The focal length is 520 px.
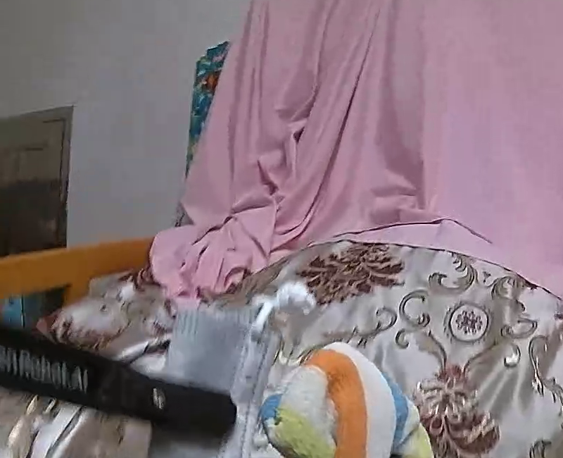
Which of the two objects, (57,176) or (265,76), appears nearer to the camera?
(265,76)

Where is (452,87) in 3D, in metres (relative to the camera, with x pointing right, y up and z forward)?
(0.345, 0.312, 1.038)

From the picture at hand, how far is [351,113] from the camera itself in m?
1.143

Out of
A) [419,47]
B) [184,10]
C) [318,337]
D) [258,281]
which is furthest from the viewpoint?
[184,10]

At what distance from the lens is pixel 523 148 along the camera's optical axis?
38.65 inches

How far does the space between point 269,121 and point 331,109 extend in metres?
0.160

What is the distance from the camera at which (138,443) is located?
0.496 metres

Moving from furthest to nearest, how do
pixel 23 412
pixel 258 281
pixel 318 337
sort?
pixel 258 281 > pixel 318 337 > pixel 23 412

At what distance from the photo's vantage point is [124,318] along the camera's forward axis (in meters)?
0.735

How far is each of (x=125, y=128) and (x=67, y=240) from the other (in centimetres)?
41.2

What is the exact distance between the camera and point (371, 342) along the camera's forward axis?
2.100ft

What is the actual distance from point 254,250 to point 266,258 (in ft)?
0.096

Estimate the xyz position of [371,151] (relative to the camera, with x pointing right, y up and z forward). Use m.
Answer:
(0.193, 0.173, 1.132)

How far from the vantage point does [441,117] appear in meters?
1.031

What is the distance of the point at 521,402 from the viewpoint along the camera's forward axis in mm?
537

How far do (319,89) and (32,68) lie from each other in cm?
114.5

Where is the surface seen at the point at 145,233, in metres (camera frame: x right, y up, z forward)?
(-0.387, -0.003, 1.459)

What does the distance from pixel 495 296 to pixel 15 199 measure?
165.8 cm

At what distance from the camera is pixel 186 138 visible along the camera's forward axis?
141.0 centimetres

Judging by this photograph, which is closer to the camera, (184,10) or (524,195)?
(524,195)

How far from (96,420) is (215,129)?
0.922 metres

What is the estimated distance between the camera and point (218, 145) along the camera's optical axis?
1.264 metres

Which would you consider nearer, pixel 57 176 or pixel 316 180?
pixel 316 180
